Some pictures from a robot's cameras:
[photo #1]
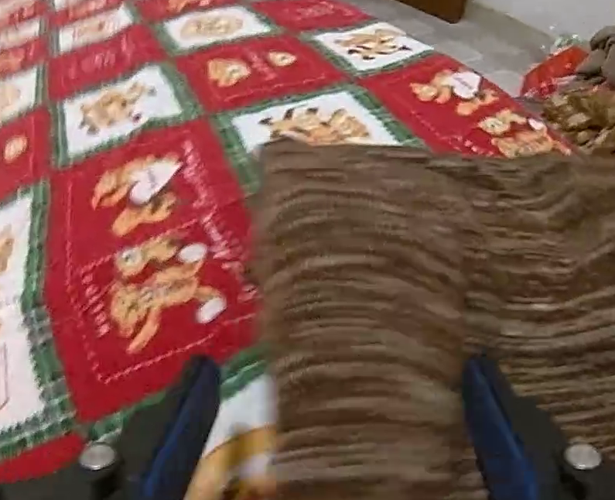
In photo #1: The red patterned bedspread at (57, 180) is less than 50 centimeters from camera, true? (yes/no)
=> yes
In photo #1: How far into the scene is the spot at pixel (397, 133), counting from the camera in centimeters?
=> 24.3 centimeters
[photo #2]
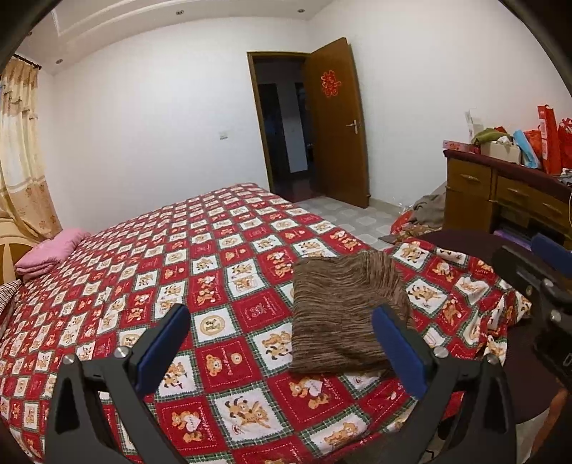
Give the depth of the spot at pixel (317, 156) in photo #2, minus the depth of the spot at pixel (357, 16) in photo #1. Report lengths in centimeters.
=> 242.5 centimeters
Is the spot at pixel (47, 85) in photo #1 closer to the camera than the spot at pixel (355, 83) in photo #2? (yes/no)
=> yes
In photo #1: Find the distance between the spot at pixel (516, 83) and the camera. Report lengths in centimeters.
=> 149.3 centimeters
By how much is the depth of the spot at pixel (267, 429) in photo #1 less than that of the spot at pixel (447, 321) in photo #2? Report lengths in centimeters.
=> 12.9 centimeters
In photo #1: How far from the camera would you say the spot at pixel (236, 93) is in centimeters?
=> 28.0 centimeters
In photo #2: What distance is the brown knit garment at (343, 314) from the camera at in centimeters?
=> 32.0 centimeters
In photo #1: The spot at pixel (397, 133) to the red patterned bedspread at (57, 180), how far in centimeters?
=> 18.7 centimeters
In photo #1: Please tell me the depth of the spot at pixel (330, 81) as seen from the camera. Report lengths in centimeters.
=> 28.8 centimeters
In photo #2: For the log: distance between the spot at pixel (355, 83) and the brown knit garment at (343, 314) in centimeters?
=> 239.6 centimeters
